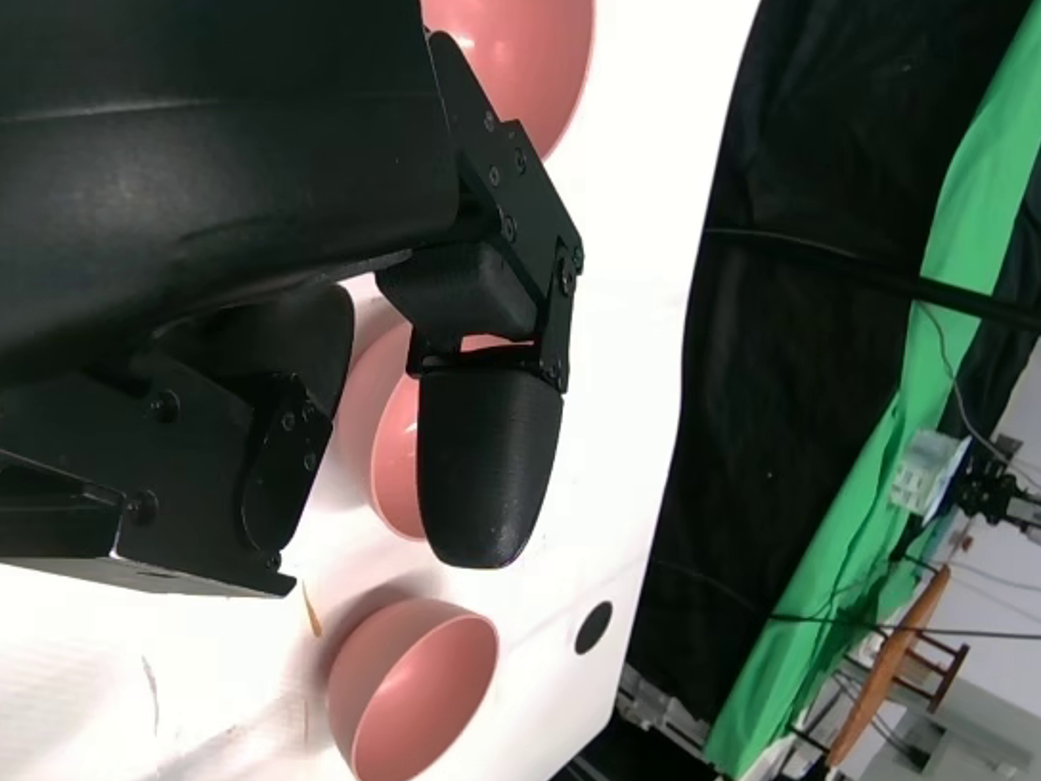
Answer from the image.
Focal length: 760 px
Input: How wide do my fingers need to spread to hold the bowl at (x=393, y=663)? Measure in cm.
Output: Maybe 11.3cm.
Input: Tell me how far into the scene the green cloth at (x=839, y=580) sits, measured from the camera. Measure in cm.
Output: Roughly 97.7cm from the viewpoint.
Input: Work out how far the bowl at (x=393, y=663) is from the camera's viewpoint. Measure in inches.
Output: Depth: 16.1in.
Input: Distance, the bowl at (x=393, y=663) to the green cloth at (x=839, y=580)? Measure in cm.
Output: I'd say 77.3cm.
